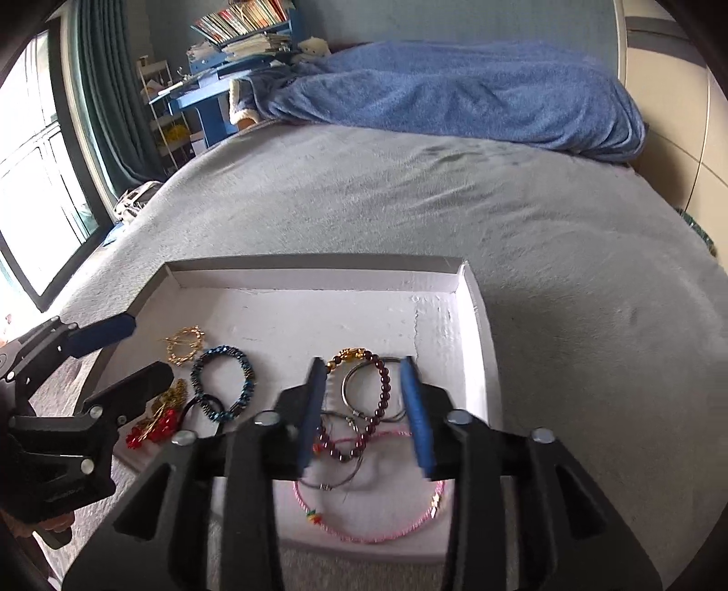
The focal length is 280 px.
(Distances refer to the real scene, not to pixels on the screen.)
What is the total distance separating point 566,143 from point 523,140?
0.419 ft

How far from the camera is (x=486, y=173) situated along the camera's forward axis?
40.2cm

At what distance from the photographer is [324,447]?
0.140 metres

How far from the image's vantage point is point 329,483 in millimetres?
129

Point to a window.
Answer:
[27, 182]

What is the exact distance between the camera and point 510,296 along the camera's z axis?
215 millimetres

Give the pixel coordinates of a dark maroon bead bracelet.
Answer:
(386, 387)

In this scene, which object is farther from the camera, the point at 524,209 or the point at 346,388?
the point at 524,209

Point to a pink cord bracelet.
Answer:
[385, 539]

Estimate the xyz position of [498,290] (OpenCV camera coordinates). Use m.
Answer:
(0.119, -0.007, 0.221)

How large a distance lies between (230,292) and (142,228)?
0.324 meters

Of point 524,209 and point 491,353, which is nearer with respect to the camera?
point 491,353

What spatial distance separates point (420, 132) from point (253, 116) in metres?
0.552

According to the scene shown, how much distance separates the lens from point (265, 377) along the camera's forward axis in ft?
0.597

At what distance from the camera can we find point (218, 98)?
1338mm

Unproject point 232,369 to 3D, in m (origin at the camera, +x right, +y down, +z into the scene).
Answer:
(-0.095, 0.053, 0.188)

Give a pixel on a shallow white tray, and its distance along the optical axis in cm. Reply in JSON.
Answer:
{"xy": [473, 309], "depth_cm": 16.6}

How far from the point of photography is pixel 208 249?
0.314 meters

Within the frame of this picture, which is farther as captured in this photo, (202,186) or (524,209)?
(202,186)

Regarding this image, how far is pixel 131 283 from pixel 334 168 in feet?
1.212

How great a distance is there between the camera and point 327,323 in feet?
0.685
